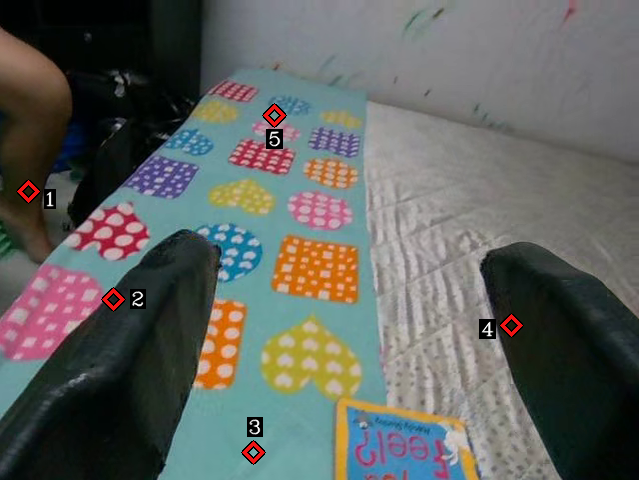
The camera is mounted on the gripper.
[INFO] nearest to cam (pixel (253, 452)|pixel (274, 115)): Pixel (253, 452)
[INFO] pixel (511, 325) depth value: 9.2 cm
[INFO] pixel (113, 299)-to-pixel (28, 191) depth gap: 81.1 cm
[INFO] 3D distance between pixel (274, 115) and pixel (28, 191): 57.8 cm
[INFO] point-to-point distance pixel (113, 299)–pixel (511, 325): 8.1 cm
